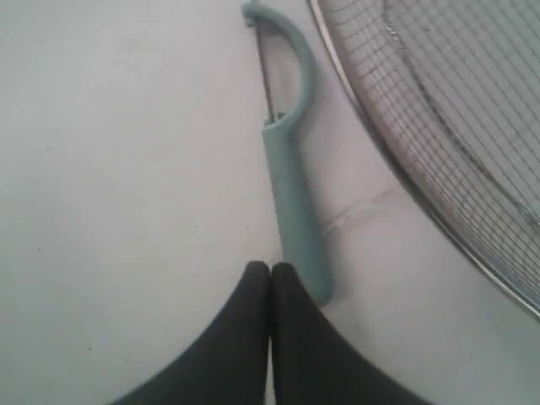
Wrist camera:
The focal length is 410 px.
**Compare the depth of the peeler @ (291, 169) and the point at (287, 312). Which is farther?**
For the peeler @ (291, 169) versus the point at (287, 312), the deeper object is the peeler @ (291, 169).

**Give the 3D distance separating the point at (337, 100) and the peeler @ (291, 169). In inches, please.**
Taking depth into account, the point at (337, 100) and the peeler @ (291, 169) are 1.8 in apart.

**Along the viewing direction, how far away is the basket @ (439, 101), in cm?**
The camera is separated from the basket @ (439, 101) by 22.0 cm.

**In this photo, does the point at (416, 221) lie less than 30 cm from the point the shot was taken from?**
yes

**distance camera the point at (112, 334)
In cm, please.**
The camera is separated from the point at (112, 334) by 23.3 cm.

